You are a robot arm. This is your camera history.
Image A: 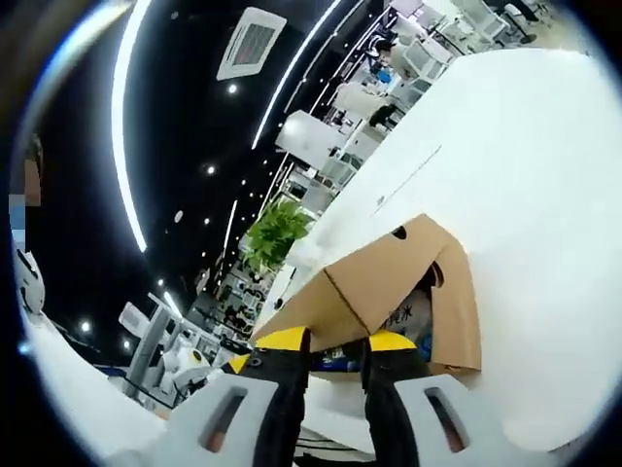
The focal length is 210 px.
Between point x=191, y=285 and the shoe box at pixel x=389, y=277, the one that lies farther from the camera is point x=191, y=285.
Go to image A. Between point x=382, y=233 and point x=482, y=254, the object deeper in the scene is point x=382, y=233.
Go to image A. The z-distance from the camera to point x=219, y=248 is 512 cm.
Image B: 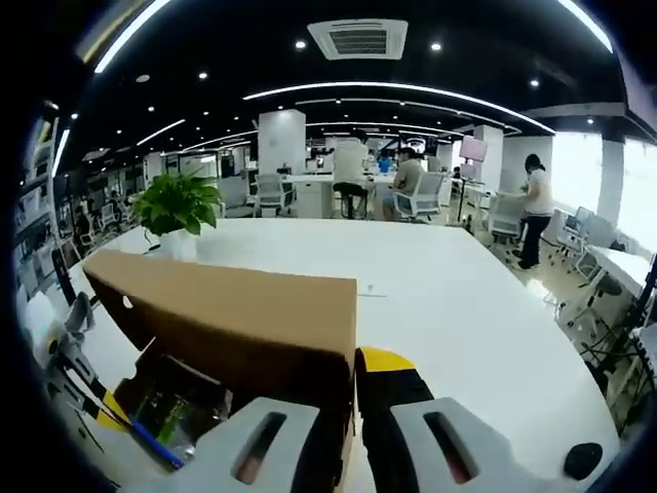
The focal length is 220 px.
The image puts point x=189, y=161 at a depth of 469 cm.
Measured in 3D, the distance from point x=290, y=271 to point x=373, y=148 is 545 cm.
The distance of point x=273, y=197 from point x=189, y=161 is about 407 cm.
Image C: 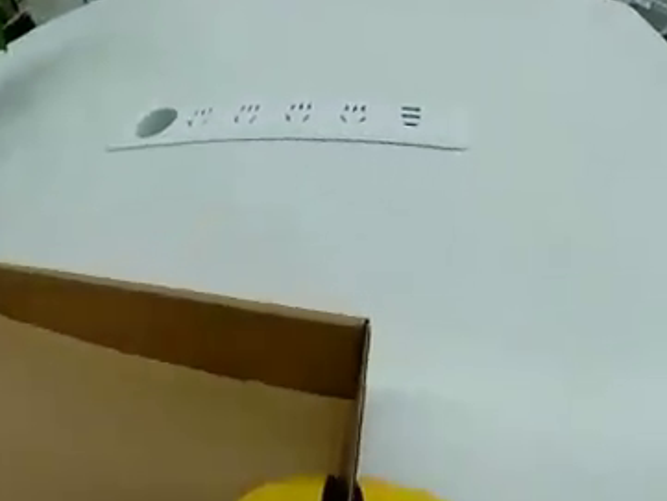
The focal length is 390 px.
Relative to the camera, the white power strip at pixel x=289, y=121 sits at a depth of 29 cm.
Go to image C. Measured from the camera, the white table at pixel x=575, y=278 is 20 cm away.
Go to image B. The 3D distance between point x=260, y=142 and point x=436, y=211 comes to 484 cm.
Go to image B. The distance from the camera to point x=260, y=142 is 497 cm.
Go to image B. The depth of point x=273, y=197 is 331 cm.
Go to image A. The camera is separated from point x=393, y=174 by 62 cm.
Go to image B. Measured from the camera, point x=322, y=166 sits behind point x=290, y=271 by 492 cm.
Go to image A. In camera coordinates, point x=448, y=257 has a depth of 17 cm.
